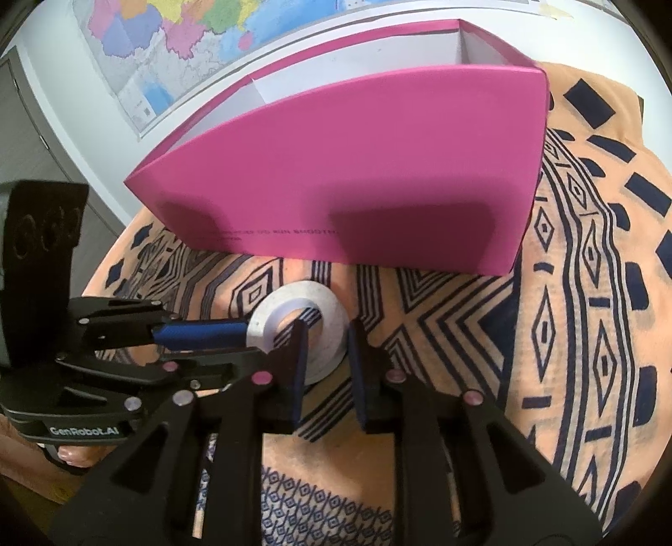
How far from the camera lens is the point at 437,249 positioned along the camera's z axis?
119mm

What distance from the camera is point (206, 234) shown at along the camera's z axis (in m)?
0.20

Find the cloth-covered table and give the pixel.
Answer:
(588, 336)

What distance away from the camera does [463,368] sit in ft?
0.32

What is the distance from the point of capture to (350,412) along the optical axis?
4.11 inches

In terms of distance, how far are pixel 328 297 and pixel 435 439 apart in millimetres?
95

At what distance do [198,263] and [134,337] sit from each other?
0.12m

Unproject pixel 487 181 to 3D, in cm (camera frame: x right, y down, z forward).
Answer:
(5.8, -3.0, 7.7)

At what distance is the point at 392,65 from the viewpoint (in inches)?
8.84

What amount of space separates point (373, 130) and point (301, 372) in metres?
0.09

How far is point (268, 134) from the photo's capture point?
0.308 ft

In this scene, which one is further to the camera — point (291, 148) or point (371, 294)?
point (371, 294)

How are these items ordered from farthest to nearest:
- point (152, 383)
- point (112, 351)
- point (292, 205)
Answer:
1. point (112, 351)
2. point (292, 205)
3. point (152, 383)

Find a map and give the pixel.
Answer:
(176, 45)

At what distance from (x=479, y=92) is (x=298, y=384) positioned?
0.351 feet

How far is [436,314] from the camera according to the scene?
0.392ft

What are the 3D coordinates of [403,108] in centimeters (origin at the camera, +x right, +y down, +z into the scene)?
(2.4, -4.8, 6.8)

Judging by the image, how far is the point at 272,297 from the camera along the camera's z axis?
151 mm

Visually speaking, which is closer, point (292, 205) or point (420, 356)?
point (420, 356)
